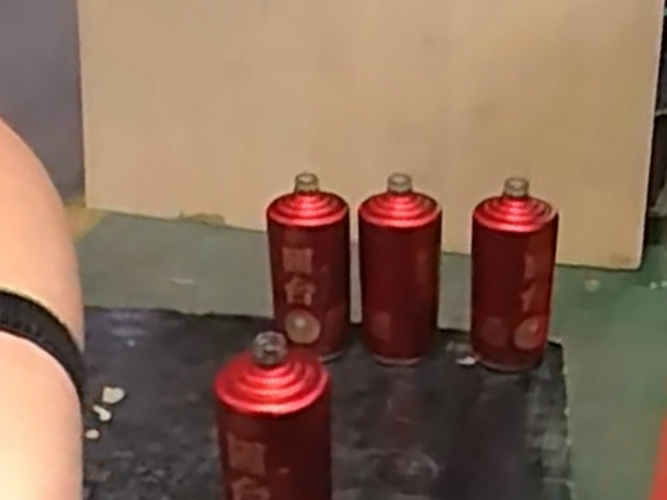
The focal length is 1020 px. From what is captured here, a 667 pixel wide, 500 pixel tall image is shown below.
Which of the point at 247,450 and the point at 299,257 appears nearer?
the point at 247,450

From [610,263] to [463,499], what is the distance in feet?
3.572

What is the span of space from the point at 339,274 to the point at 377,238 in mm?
55

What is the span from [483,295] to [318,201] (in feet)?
0.603

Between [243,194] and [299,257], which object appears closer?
[299,257]

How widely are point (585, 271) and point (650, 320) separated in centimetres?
18.0

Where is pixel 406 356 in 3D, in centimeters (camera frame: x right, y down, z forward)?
(7.4, 10.7, 103.8)

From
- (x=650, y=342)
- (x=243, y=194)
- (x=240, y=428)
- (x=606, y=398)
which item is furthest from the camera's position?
(x=243, y=194)

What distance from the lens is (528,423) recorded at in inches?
37.38

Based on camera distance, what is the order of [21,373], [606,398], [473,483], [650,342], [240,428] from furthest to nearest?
1. [650,342]
2. [606,398]
3. [473,483]
4. [240,428]
5. [21,373]

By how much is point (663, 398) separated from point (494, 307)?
1.756ft

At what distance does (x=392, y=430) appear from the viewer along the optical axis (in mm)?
949

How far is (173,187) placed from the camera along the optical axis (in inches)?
81.42

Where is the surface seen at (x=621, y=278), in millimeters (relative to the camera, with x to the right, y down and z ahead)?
(509, 50, 1814)

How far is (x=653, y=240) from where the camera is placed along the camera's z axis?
1.871 m

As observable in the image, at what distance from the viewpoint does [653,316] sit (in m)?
1.713

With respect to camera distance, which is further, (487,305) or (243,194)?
(243,194)

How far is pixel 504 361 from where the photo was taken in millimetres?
1023

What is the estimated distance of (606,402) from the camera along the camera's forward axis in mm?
1409

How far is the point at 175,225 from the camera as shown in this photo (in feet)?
6.898

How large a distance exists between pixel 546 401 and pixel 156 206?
126.9cm

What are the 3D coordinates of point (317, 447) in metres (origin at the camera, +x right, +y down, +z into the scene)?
(-0.011, 0.141, 0.741)

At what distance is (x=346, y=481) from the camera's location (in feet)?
2.940
